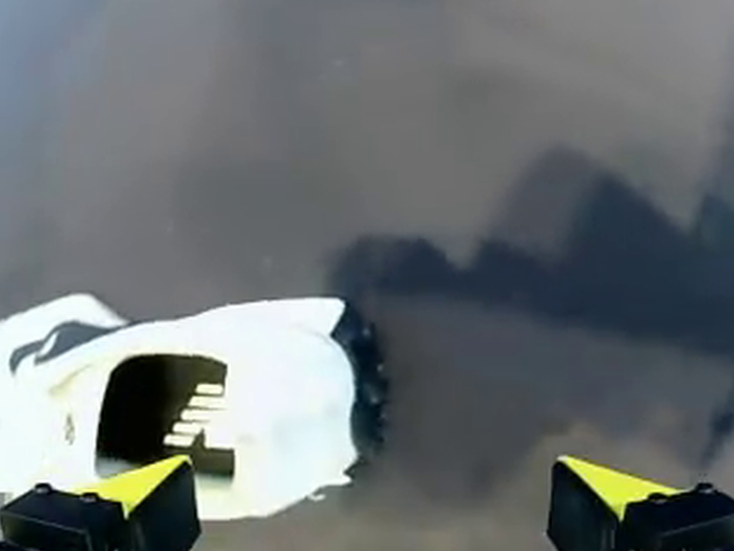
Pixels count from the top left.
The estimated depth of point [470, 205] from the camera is 24 centimeters.
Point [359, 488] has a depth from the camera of 24 centimeters.
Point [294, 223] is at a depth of 25 centimeters.
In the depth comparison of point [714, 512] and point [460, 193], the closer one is point [714, 512].
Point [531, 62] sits 24 centimeters from the camera.
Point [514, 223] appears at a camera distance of 23 centimeters.
